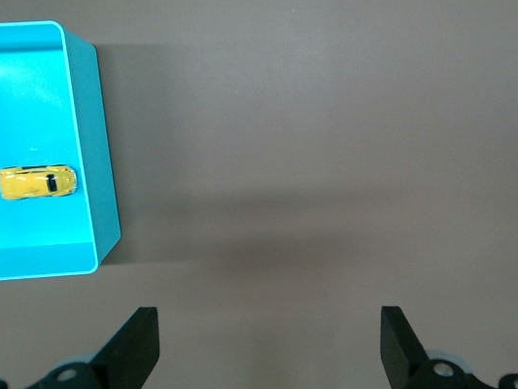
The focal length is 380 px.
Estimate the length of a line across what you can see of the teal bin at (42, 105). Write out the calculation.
Actual span ≈ 33.2 cm
Edge pixels: (50, 21), (50, 275)
Span in the image = 275 - 21 = 254 px
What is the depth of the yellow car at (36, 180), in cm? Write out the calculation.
Actual span ≈ 4.4 cm
Edge pixels: (36, 166), (38, 197)
Span in the image = √((38 - 36)² + (197 - 166)²) = 31 px
Depth = focal length × actual span / span in the image = 380 × 4.4 / 31 = 53.9 cm
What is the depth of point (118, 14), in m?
0.54
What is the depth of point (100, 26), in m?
0.54
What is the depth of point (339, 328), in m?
0.65
